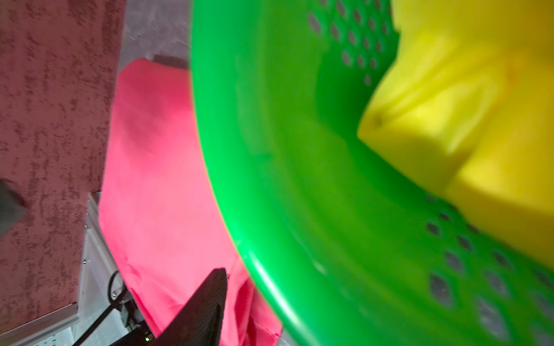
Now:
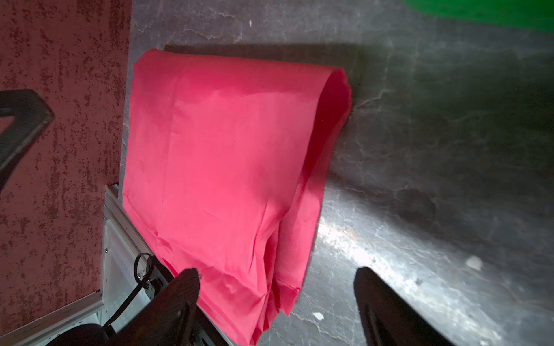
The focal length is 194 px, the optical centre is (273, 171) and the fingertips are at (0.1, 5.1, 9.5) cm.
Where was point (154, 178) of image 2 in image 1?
[128, 198]
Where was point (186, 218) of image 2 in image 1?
[156, 247]
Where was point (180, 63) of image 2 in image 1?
[165, 76]
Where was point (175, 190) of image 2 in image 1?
[147, 214]
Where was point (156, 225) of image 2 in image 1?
[126, 250]
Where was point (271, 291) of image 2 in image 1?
[247, 335]
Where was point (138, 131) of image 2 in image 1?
[116, 145]
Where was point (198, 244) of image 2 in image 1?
[167, 278]
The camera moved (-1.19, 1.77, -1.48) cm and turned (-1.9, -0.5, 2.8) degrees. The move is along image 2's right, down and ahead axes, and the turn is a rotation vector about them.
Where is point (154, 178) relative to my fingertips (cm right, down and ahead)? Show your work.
Same point in image 1: (128, 198)
Lens distortion: small
Corrected for the turn = (128, 198) rotated by (1.9, 0.5, -2.8) degrees = (133, 198)
Disparity in x = 133 - 154 = -21 px
Pixels from centre = 133 - 273 = -140 px
Depth = (focal length * move right - pixels from centre * move ahead) / disparity = (194 * (-1.19) - (-140) * (-1.48)) / (-21) = (-230.86 - 207.2) / (-21) = -438.06 / (-21) = 20.9 cm
Right of the camera = (x - centre x) * depth / focal length = (154 - 273) * 20.9 / 194 = -12.8 cm
Down from the camera = (y - centre y) * depth / focal length = (178 - 171) * 20.9 / 194 = 0.8 cm
From the fingertips = (right, down, depth) - fingertips = (-12.8, 0.8, 20.9) - (0.1, 5.1, 9.5) = (-12.9, -4.3, 11.4) cm
Between the fingers? no
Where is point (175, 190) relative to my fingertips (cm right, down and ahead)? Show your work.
Same point in image 1: (147, 214)
Lens distortion: small
Corrected for the turn = (147, 214) rotated by (1.9, 0.5, -2.8) degrees = (152, 213)
Disparity in x = 152 - 175 = -23 px
Pixels from centre = 152 - 273 = -121 px
Depth = (focal length * move right - pixels from centre * move ahead) / disparity = (194 * (-1.19) - (-121) * (-1.48)) / (-23) = (-230.86 - 179.08) / (-23) = -409.94 / (-23) = 17.8 cm
Right of the camera = (x - centre x) * depth / focal length = (175 - 273) * 17.8 / 194 = -9.0 cm
Down from the camera = (y - centre y) * depth / focal length = (190 - 171) * 17.8 / 194 = 1.7 cm
From the fingertips = (right, down, depth) - fingertips = (-9.0, 1.7, 17.8) - (0.1, 5.1, 9.5) = (-9.1, -3.4, 8.3) cm
Between the fingers? no
